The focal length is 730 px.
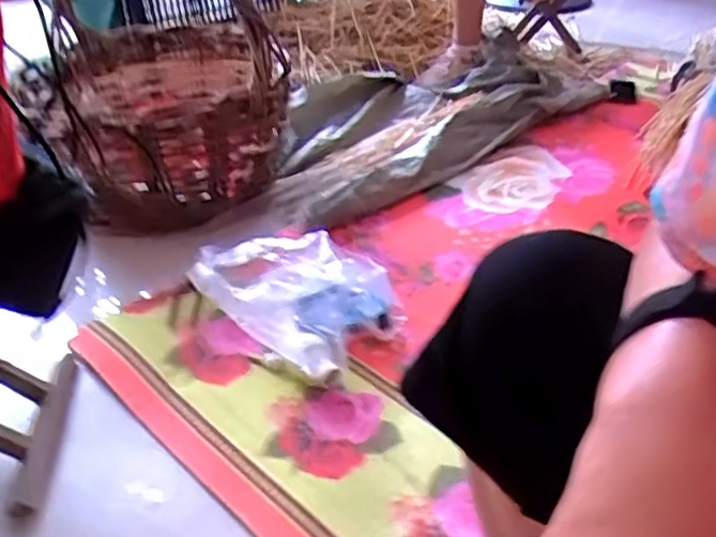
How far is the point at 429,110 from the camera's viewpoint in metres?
1.682

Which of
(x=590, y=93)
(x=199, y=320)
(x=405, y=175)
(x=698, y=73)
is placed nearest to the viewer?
(x=199, y=320)

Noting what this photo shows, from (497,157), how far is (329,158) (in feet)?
1.169

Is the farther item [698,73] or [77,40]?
[698,73]

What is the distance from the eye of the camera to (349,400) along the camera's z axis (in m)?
1.009

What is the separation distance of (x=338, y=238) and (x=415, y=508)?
59.9cm

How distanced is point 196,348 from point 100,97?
0.757 m

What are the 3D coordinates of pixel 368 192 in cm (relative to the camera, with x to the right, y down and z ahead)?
(2.0, -14.3, 136.3)

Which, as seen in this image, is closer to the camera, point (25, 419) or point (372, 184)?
point (25, 419)

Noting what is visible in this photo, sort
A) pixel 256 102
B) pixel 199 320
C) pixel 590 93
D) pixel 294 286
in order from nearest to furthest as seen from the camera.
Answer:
pixel 294 286 → pixel 199 320 → pixel 256 102 → pixel 590 93

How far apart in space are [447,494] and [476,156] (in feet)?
2.742

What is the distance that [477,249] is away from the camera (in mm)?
1320

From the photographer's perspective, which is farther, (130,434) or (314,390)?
(130,434)

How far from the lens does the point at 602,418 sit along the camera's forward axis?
0.286 meters

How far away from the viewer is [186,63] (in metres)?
1.587

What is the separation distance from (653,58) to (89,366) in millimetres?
1734

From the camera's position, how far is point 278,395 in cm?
101.0

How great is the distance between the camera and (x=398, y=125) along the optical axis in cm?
163.1

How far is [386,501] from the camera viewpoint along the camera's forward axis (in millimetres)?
858

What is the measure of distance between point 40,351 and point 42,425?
33.5cm

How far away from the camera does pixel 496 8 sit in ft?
7.088

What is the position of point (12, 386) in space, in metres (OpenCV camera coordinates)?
(-0.456, 0.156, 0.978)

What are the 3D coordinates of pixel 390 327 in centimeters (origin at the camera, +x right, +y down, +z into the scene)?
(4.8, 8.9, 108.8)
